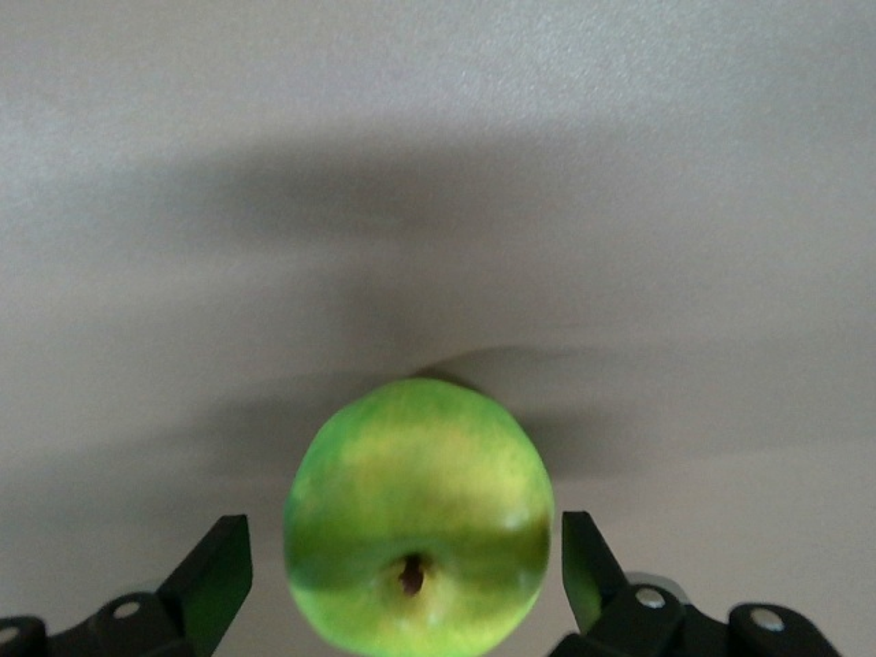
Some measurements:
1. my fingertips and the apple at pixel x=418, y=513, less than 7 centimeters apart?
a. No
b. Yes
b
